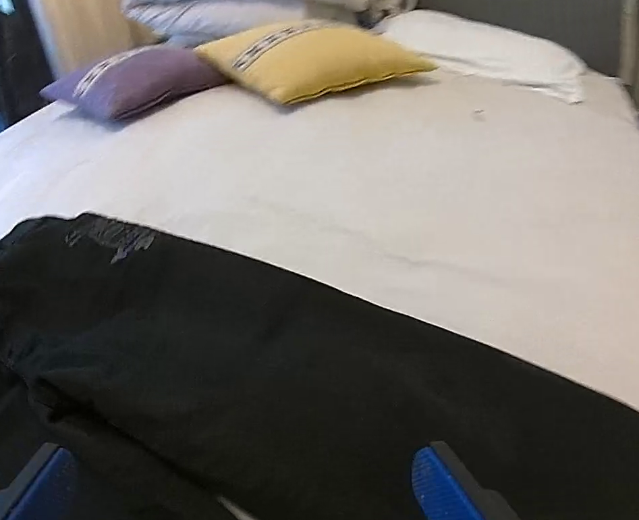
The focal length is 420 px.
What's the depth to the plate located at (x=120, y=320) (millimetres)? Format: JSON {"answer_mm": null}
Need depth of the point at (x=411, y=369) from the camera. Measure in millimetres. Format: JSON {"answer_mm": 266}
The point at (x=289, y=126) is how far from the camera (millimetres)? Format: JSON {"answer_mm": 654}
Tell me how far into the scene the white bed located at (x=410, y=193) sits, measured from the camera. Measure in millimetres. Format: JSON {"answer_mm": 486}
